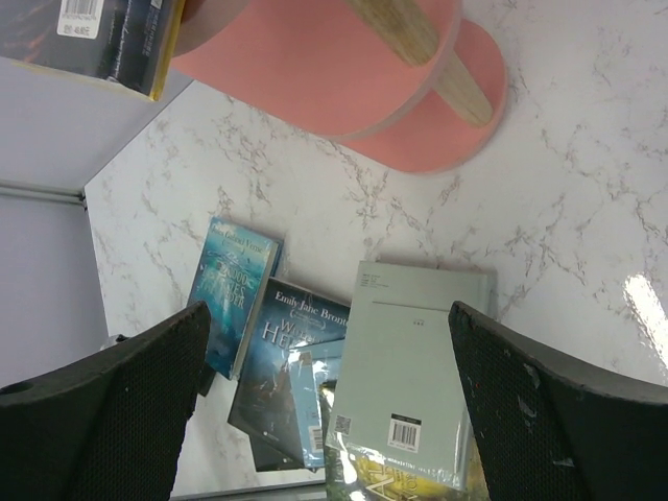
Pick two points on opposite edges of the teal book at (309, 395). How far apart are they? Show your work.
Actual size ~ 13.5 cm
Opposite edges: (301, 447), (317, 344)
Size in pixels = sqrt((317 - 301)**2 + (447 - 344)**2) = 104 px
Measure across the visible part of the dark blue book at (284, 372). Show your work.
Actual size ~ 21.1 cm
Opposite edges: (263, 438), (311, 292)
Size in pixels = sqrt((311 - 263)**2 + (438 - 292)**2) = 154 px
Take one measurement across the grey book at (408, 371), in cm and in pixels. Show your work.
Actual size ~ 21.3 cm
Opposite edges: (395, 466), (424, 268)
Size in pixels = sqrt((424 - 395)**2 + (466 - 268)**2) = 200 px
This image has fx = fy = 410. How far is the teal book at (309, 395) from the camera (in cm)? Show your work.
Depth = focal length * actual size / size in pixels = 410 * 13.5 / 104 = 53.2 cm
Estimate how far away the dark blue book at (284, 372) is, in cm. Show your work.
Depth = focal length * actual size / size in pixels = 410 * 21.1 / 154 = 56.2 cm
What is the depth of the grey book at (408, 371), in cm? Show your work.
Depth = focal length * actual size / size in pixels = 410 * 21.3 / 200 = 43.7 cm
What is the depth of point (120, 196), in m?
0.876
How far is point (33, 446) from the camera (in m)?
0.062
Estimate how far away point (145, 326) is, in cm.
80.6
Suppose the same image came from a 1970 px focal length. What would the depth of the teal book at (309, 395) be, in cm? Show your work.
Depth = focal length * actual size / size in pixels = 1970 * 13.5 / 104 = 255.7 cm
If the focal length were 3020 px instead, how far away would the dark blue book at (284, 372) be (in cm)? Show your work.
Depth = focal length * actual size / size in pixels = 3020 * 21.1 / 154 = 413.8 cm
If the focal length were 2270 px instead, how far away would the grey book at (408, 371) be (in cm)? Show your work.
Depth = focal length * actual size / size in pixels = 2270 * 21.3 / 200 = 241.8 cm
